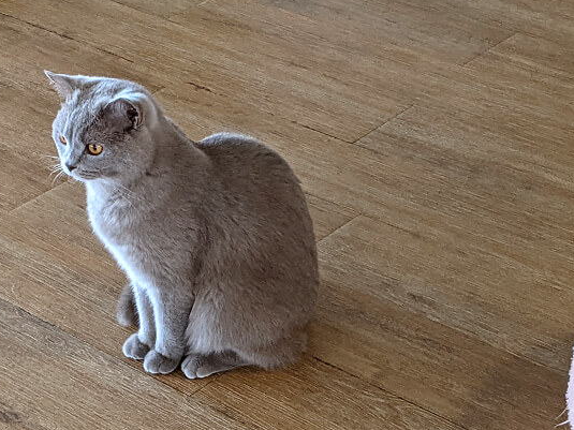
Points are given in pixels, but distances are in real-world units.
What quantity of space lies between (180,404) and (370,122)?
0.71 metres

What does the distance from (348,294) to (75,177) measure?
1.49 ft

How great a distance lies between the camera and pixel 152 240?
55.3 inches

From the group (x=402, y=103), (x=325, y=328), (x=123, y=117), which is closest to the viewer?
(x=123, y=117)

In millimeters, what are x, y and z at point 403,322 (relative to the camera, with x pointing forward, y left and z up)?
(1605, -149, -137)

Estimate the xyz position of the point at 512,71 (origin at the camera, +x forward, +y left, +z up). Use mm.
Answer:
(2145, -383, 245)

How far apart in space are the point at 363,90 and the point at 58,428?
2.95ft

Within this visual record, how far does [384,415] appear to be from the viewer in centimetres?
146

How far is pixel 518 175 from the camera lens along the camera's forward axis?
1879 millimetres

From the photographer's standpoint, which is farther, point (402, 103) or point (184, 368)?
point (402, 103)

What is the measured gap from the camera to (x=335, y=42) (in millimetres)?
2258

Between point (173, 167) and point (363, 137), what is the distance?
2.10 feet

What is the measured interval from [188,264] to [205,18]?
1024mm

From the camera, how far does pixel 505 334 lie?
1.58 metres

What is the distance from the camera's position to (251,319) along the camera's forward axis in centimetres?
146

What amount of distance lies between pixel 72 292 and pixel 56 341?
106 millimetres

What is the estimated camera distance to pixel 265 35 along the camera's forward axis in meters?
2.28

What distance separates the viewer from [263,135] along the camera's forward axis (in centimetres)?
200

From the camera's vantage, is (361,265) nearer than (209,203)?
No

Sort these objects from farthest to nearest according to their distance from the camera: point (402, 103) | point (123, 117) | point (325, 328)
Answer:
point (402, 103), point (325, 328), point (123, 117)

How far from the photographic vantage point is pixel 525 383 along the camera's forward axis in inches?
59.3

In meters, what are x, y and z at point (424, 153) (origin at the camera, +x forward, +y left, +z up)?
(1.94, -0.21, 0.09)

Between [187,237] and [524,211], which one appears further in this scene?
[524,211]
